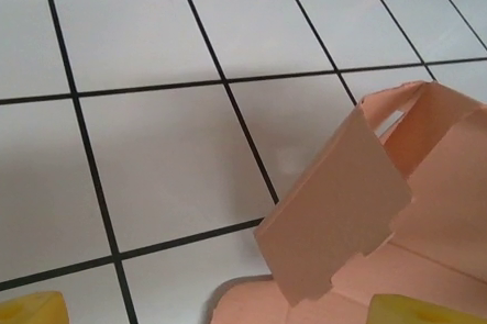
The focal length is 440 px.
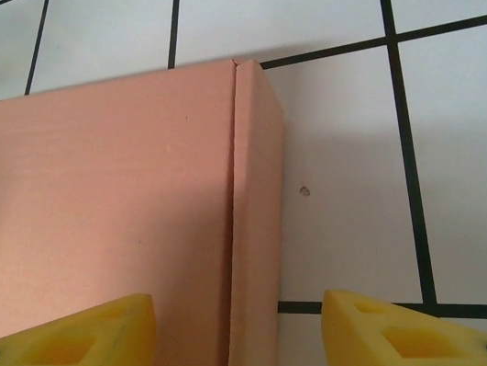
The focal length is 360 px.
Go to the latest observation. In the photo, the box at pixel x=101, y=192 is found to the left of the gripper.
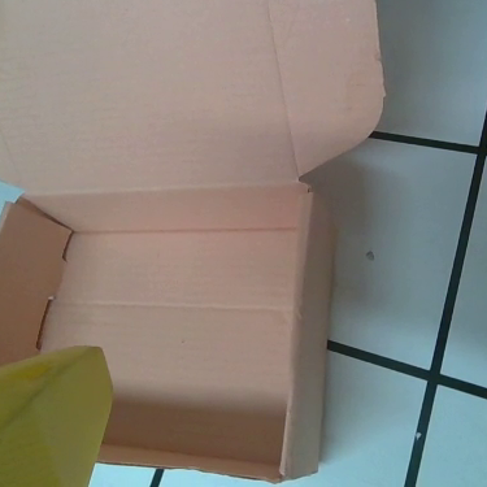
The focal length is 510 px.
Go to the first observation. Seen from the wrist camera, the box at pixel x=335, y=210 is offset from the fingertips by 1.8 in right.
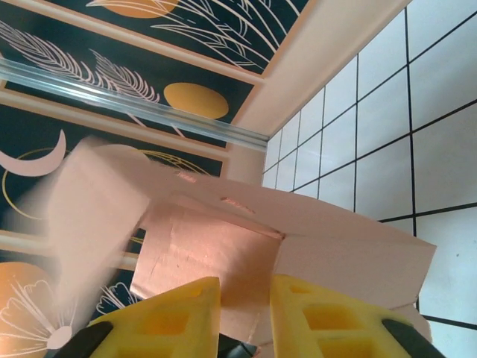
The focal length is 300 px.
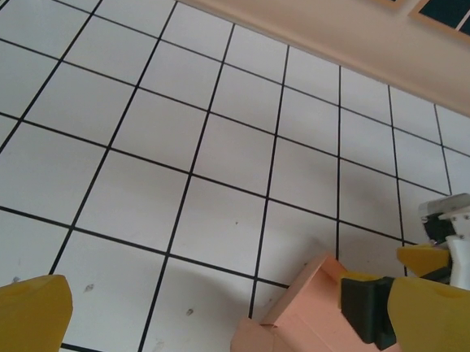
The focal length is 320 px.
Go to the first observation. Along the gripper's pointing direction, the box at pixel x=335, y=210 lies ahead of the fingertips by 2.8 in.
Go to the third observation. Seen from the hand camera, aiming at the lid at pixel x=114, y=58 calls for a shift up.
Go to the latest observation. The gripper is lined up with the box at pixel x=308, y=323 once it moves 3.4 in right and 8.8 in down.
